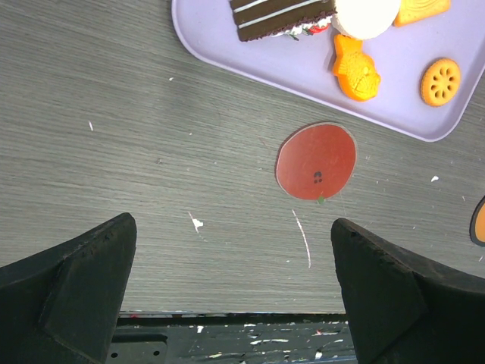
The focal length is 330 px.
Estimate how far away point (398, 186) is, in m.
0.363
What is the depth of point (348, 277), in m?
0.124
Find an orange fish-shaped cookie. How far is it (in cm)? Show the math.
Position in the image: (354, 67)
Edge pixels: (337, 35), (369, 99)
Apparent size = √((369 - 337)² + (99 - 35)²) = 72 px
Actual size ≈ 6.1 cm
Depth = focal length × actual size / apparent size = 330 × 6.1 / 72 = 28.0 cm
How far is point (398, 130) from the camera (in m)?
0.318
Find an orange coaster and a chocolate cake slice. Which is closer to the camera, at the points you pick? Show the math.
Orange coaster: at (316, 158), depth ≈ 31.5 cm
Chocolate cake slice: at (264, 18), depth ≈ 23.6 cm
Depths: 23.6 < 31.5
Answer: chocolate cake slice
